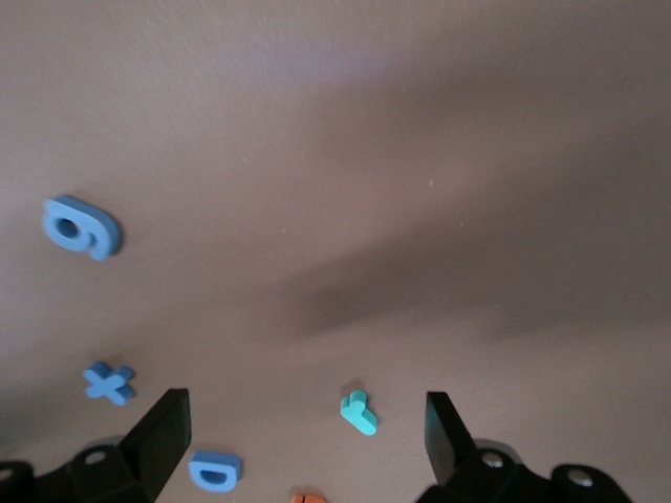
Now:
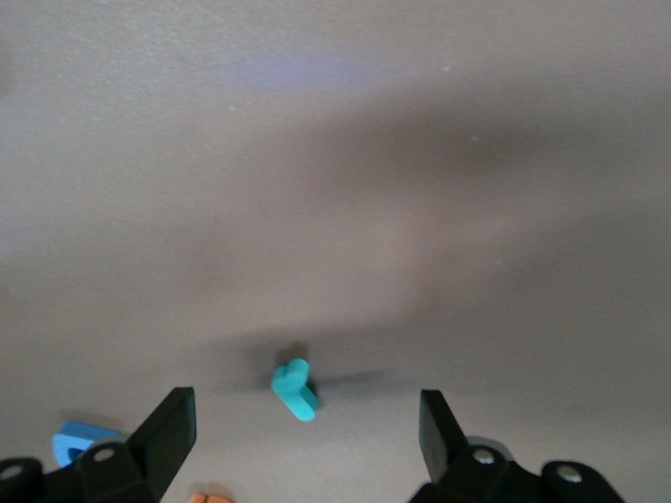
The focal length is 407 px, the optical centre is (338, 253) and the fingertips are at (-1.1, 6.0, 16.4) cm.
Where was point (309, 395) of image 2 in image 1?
[370, 416]
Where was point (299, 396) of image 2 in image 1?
[362, 418]
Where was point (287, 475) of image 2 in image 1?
[363, 475]
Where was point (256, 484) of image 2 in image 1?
[340, 484]
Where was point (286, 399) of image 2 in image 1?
[353, 421]
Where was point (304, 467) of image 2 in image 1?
[375, 468]
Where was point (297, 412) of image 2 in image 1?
[362, 429]
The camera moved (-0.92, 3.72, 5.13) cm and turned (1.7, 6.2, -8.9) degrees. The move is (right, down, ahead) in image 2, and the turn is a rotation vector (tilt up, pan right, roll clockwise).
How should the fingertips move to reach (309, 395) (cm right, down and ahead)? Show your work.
Match in image 1: (370, 416)
Lens distortion: small
Corrected for the turn = (370, 416) rotated by (-1.7, -6.2, 8.9) degrees = (299, 430)
Disparity in y = 430 − 395 = 35 px
Pixels from centre = 430 − 253 = 177 px
Depth = (focal length × move down − pixels from centre × move ahead) / disparity = (407 × 3.72 − 177 × 5.13) / 35 = (1514.04 − 908.01) / 35 = 606.03 / 35 = 17.3 cm
Right of the camera = (x − centre x) × depth / focal length = (309 − 338) × 17.3 / 407 = -1.2 cm
Down from the camera = (y − centre y) × depth / focal length = (395 − 253) × 17.3 / 407 = 6.0 cm
From the fingertips = (right, down, depth) − fingertips = (-1.2, 6.0, 17.3) − (-1.1, 6.0, 16.4) = (-0.1, 0.0, 0.9) cm
Between the fingers? maybe
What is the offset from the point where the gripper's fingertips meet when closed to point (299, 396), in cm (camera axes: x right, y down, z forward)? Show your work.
Match in image 1: (362, 418)
Lens distortion: small
Corrected for the turn = (362, 418) rotated by (-1.7, -6.2, 8.9) degrees = (291, 431)
Disparity in y = 431 − 396 = 35 px
Pixels from centre = 431 − 253 = 178 px
Depth = (focal length × move down − pixels from centre × move ahead) / disparity = (407 × 3.72 − 178 × 5.13) / 35 = (1514.04 − 913.14) / 35 = 600.9 / 35 = 17.2 cm
Right of the camera = (x − centre x) × depth / focal length = (299 − 338) × 17.2 / 407 = -1.6 cm
Down from the camera = (y − centre y) × depth / focal length = (396 − 253) × 17.2 / 407 = 6.0 cm
From the fingertips = (right, down, depth) − fingertips = (-1.6, 6.0, 17.2) − (-1.1, 6.0, 16.4) = (-0.5, 0.0, 0.8) cm
Between the fingers? maybe
